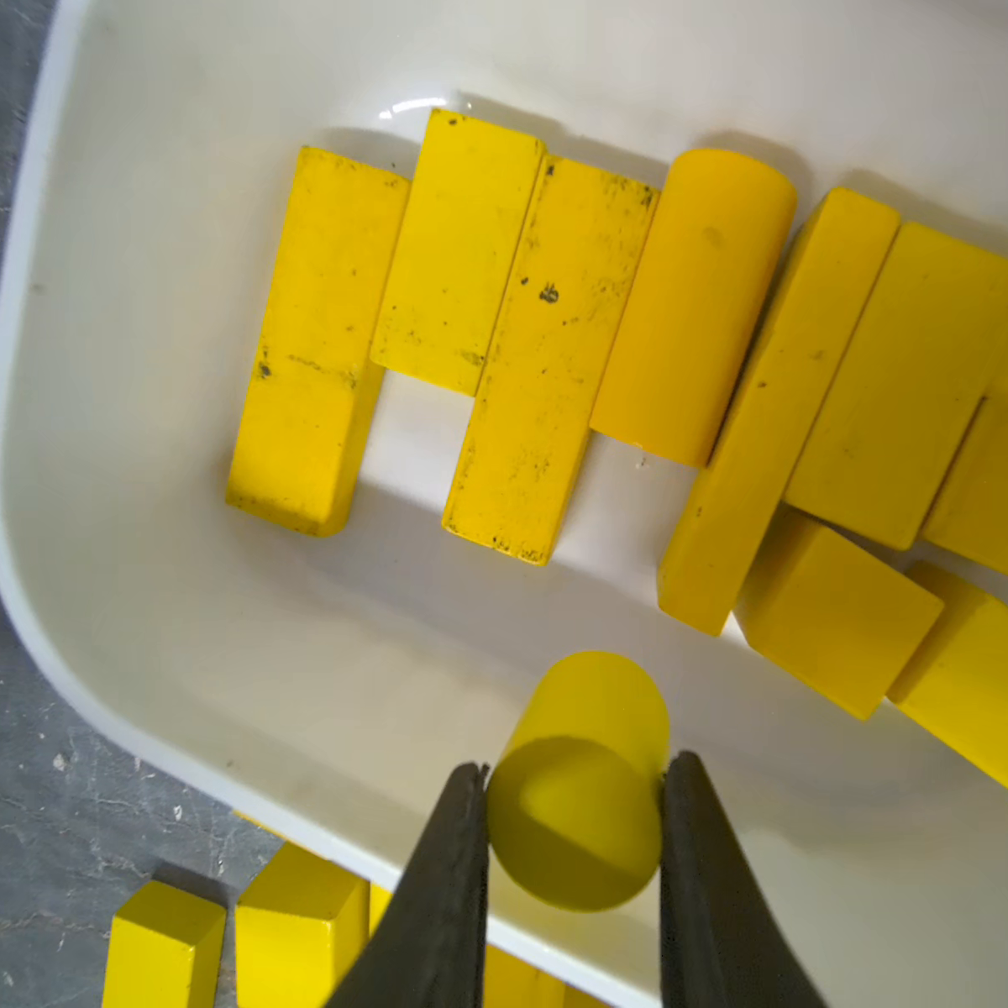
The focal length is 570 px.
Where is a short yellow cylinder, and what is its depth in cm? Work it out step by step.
Location: (572, 795)
Edges: (492, 773), (660, 787)
Size in the image = √((660 − 492)² + (787 − 773)²) = 169 px
Actual size ≈ 2.5 cm
Distance from the camera = focal length × actual size ÷ size in the image = 570 × 2.5 ÷ 169 = 8.4 cm
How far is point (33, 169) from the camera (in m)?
0.106
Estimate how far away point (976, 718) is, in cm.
11.9
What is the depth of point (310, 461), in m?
0.148
